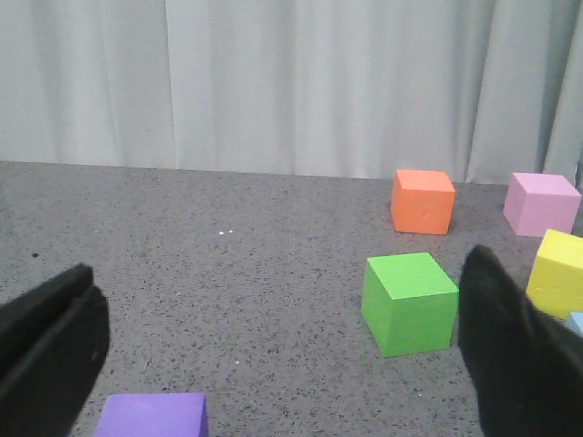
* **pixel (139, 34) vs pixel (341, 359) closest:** Pixel (341, 359).
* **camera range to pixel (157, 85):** 27.6 inches.
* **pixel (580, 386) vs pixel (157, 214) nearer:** Pixel (580, 386).
